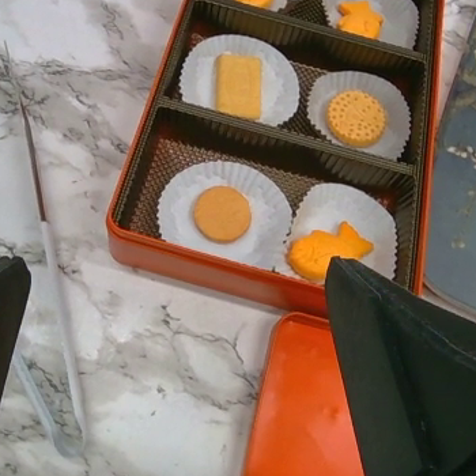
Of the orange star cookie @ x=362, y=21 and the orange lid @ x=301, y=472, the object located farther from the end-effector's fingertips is the orange star cookie.
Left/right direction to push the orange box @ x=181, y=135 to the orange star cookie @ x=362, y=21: right.
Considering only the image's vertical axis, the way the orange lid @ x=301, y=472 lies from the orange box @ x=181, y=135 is down.
